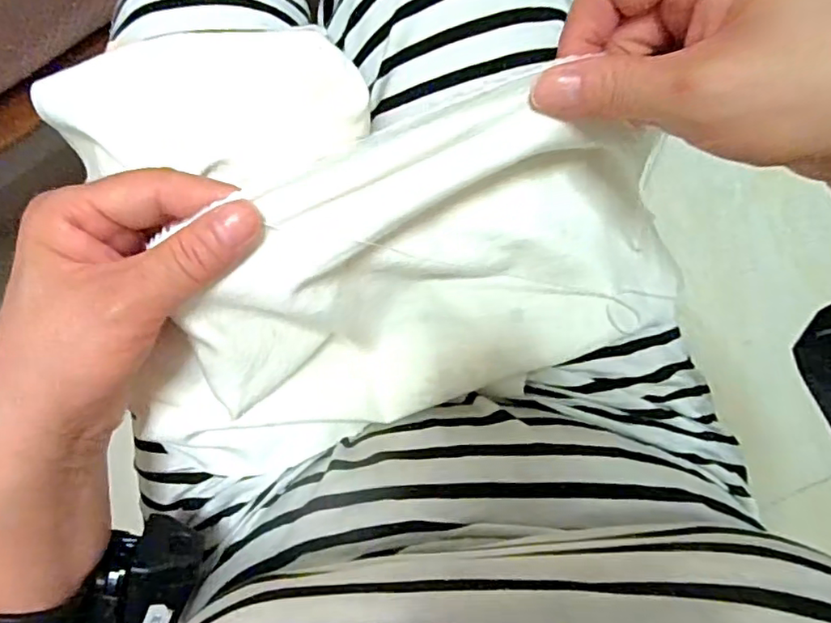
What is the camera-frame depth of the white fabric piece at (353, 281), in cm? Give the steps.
Edge pixels: (67, 140), (655, 140)
Real size across the view: about 26.2 cm
Apparent size = 655 - 67 = 588 px
Focal length: about 570 px
Distance = focal length * real size / apparent size = 570 * 26.2 / 588 = 25.4 cm
